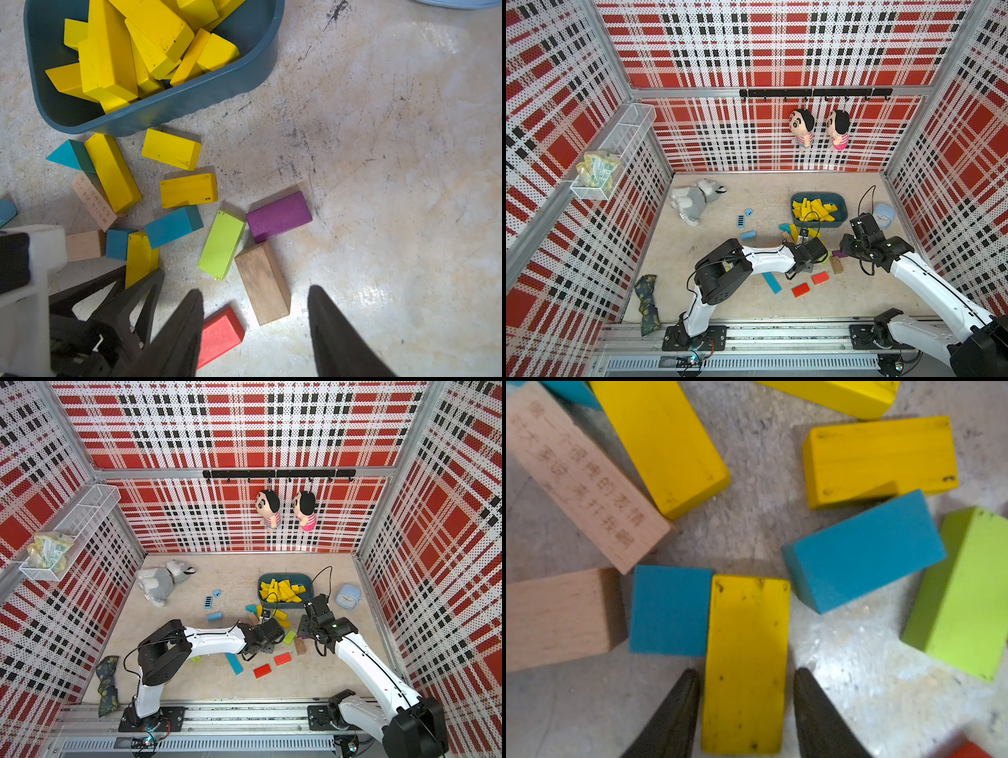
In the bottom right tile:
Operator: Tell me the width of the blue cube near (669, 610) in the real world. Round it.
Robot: Somewhere near 3 cm.
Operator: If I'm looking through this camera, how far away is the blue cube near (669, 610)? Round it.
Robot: I'd estimate 8 cm.
